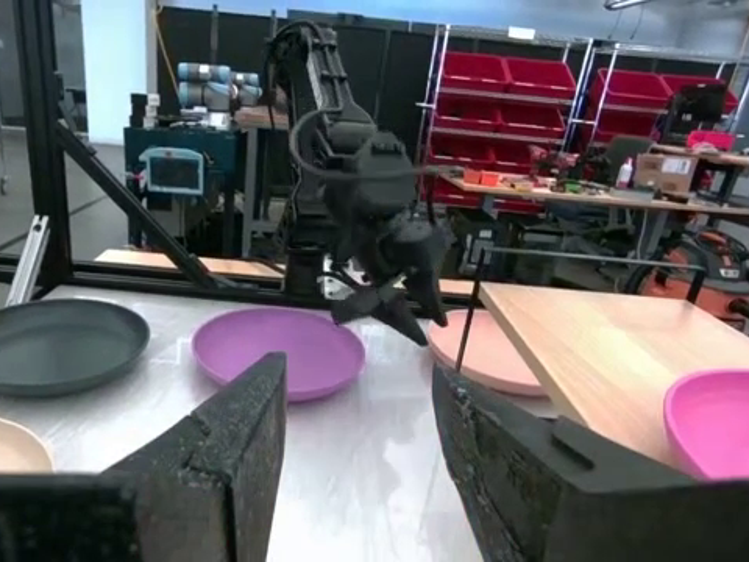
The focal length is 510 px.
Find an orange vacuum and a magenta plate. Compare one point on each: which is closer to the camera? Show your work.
Orange vacuum: pixel (746, 281), depth ≈ 241.4 cm
Magenta plate: pixel (241, 334), depth ≈ 62.0 cm
Compare the depths: 62.0 < 241.4
Closer to the camera: magenta plate
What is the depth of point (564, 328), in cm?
37.8
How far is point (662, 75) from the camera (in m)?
3.702
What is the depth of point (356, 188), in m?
0.500
